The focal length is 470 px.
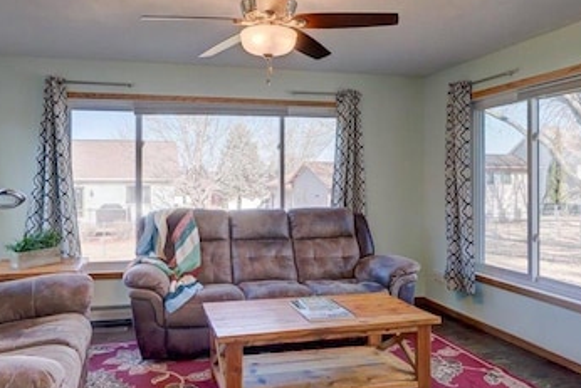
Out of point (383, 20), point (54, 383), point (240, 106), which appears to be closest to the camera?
point (54, 383)

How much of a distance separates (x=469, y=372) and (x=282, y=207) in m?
2.22

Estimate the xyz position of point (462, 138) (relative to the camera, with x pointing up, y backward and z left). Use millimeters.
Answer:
(517, -4354, -1552)

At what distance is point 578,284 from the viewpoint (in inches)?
141

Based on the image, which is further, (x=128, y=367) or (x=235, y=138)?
(x=235, y=138)

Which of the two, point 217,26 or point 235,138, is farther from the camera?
point 235,138

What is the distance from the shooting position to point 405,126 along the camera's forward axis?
5090 millimetres

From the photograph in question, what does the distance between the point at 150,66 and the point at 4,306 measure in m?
2.47

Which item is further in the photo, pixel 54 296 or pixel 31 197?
pixel 31 197

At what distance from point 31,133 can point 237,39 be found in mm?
2555

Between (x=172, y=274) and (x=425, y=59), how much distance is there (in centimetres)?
295

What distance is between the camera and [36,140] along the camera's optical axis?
4.04m

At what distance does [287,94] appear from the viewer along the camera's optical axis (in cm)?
468

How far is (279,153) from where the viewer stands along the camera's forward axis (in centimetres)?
475

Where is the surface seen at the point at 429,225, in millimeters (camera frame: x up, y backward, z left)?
(-323, -5061, -1441)

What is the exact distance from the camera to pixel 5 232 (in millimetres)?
4026

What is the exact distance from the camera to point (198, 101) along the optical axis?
4.39 metres

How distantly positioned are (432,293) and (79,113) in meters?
3.97

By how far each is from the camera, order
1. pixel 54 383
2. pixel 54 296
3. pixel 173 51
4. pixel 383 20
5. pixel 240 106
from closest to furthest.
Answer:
pixel 54 383 → pixel 383 20 → pixel 54 296 → pixel 173 51 → pixel 240 106

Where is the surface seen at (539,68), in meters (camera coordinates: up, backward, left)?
(0.98, -3.69, -1.90)

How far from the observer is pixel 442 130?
4771 mm

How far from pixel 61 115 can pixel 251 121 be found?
177 centimetres

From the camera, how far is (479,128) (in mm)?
4457
